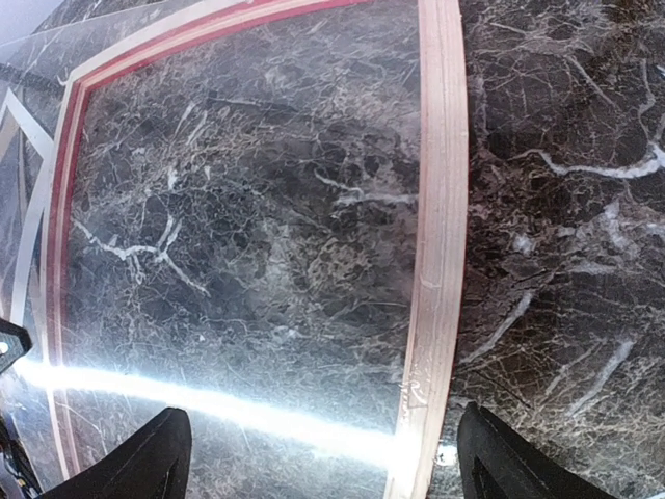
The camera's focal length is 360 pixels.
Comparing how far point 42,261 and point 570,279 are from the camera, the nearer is point 570,279.
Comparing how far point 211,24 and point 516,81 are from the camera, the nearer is point 516,81.
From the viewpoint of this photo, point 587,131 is 5 inches away.
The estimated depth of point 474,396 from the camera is 5 inches.
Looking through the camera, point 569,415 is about 5 inches away.
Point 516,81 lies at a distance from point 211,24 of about 7 inches.
